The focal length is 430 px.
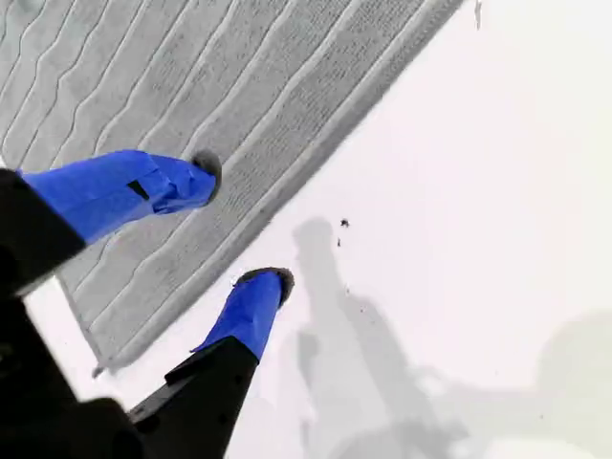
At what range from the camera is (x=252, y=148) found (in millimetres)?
189

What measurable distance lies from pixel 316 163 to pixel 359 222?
3.0 cm

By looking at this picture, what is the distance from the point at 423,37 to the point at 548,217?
77 millimetres

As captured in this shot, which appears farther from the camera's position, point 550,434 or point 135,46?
point 135,46

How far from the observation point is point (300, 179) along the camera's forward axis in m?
0.183

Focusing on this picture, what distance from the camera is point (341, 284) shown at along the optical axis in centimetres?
17.9

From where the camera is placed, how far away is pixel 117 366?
24.1cm

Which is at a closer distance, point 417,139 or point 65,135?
point 417,139

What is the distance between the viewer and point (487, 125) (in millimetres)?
153

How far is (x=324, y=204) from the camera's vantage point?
0.589 ft

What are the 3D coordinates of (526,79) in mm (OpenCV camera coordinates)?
(73, -50, 147)

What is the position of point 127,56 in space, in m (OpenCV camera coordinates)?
(-0.090, -0.085, 0.216)

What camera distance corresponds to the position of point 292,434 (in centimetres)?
19.3

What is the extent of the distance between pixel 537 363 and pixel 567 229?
0.048 metres

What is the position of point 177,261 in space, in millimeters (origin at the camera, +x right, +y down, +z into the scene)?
(-66, 16, 216)

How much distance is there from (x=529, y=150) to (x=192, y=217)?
0.146 meters

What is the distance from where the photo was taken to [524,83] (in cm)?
14.7

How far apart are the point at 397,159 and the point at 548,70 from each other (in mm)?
57

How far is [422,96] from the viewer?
161 millimetres

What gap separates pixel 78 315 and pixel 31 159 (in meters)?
0.096
